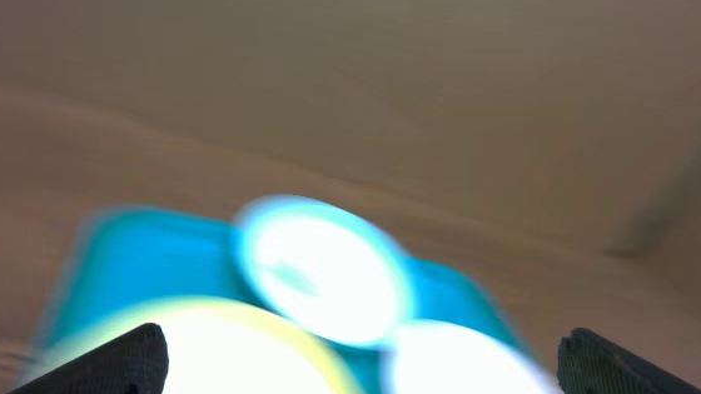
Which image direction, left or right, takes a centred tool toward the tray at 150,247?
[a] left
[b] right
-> a
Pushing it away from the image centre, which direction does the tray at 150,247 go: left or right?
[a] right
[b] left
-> b
